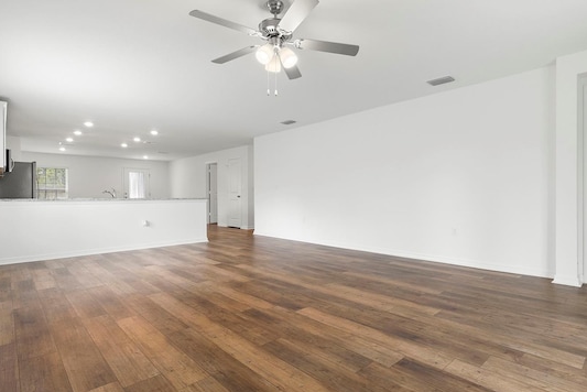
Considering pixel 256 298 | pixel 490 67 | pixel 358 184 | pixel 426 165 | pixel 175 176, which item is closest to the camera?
pixel 256 298

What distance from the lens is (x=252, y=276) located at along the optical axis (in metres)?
3.87

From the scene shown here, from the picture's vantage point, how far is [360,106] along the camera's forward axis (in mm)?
5263

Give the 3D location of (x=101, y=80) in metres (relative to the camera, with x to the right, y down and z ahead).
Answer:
(-2.43, -1.47, 4.15)

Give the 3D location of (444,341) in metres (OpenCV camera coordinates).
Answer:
(1.02, 0.99, 2.05)

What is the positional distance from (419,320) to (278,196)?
532 cm

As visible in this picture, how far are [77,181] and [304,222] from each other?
893 cm

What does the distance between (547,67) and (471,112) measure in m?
0.92

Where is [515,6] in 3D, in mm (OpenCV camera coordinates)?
(1761, -1499, 2389)

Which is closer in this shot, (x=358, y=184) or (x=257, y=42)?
(x=257, y=42)

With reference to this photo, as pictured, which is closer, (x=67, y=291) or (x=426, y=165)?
(x=67, y=291)

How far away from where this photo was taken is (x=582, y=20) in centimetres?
256

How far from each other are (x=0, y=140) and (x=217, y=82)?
317 cm

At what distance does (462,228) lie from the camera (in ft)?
13.9

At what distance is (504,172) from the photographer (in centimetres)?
386

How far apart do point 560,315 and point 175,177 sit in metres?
12.6

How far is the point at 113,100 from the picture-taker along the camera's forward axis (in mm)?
5005

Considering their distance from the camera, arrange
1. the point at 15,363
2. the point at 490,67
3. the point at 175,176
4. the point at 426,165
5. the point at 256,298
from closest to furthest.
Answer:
the point at 15,363, the point at 256,298, the point at 490,67, the point at 426,165, the point at 175,176

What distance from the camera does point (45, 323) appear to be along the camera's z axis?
255 centimetres

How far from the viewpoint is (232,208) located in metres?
9.74

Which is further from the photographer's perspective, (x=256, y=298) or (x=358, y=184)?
(x=358, y=184)

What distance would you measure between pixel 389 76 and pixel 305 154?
306 cm

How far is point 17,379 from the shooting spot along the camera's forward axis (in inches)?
69.8
